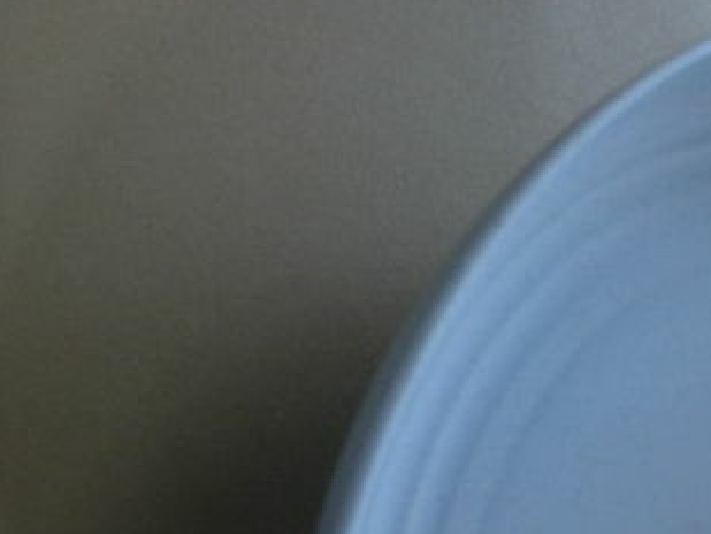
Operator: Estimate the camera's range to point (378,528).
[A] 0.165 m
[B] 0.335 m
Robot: [A] 0.165 m
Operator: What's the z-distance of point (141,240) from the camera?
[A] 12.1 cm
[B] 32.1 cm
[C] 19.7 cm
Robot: [C] 19.7 cm
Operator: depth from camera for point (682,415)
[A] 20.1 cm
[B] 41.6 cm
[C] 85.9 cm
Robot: [A] 20.1 cm
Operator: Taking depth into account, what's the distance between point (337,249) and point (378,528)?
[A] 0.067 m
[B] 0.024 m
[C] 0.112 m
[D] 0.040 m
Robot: [A] 0.067 m
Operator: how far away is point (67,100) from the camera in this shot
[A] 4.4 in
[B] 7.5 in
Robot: [B] 7.5 in
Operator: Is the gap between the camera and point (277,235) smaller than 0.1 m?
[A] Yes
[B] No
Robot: [B] No
